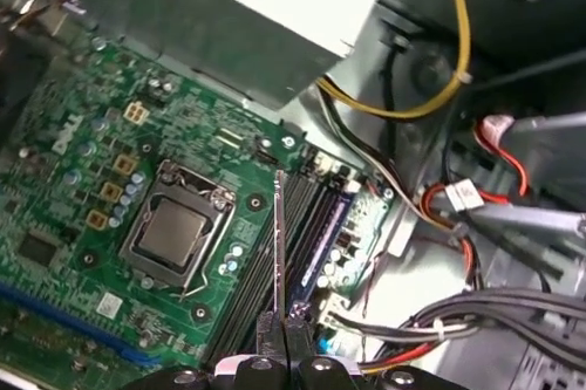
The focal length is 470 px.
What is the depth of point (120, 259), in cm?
28.2
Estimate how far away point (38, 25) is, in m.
0.244
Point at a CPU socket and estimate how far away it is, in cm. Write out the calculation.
Location: (186, 212)
Endpoints: (153, 277), (202, 177)
Size in pixels = √((202 − 153)² + (277 − 177)²) = 111 px
Real size ≈ 6.7 cm
Depth = focal length × real size ÷ size in pixels = 470 × 6.7 ÷ 111 = 28.4 cm
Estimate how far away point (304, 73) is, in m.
0.193
